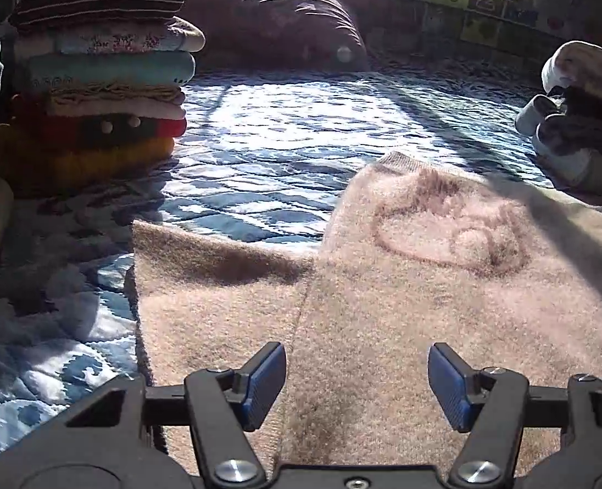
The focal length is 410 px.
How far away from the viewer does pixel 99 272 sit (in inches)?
10.04

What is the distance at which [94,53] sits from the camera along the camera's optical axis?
32.9 centimetres

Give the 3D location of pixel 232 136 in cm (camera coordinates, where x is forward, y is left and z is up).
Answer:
(53.6, 9.5, 14.5)

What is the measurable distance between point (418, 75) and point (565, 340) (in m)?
1.357

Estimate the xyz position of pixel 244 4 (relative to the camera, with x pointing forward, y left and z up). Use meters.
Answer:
(1.092, 0.196, 0.728)

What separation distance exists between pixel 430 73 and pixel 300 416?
5.154ft

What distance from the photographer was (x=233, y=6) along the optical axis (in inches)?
42.92

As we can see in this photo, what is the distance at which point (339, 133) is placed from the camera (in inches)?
22.17

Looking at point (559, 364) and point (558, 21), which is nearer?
point (559, 364)

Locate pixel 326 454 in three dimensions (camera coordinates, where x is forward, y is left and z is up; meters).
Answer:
(0.148, -0.008, -0.083)

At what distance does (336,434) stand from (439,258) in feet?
0.515

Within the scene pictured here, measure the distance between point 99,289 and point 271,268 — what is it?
0.114 meters

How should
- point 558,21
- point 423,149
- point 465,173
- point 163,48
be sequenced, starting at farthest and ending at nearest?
point 558,21 → point 423,149 → point 465,173 → point 163,48

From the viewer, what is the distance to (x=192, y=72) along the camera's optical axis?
41.4cm

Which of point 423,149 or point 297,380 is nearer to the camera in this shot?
point 297,380

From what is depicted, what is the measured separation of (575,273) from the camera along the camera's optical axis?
0.892 feet

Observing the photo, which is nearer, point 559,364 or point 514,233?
point 559,364

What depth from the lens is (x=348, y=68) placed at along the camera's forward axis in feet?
3.963

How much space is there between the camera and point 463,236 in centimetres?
30.0

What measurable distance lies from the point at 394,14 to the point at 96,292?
1.726m

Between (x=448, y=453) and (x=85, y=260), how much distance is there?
0.845 feet

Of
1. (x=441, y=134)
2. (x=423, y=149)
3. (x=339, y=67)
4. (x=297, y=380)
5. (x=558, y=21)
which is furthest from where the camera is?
(x=558, y=21)

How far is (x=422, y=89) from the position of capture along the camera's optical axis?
3.497 feet
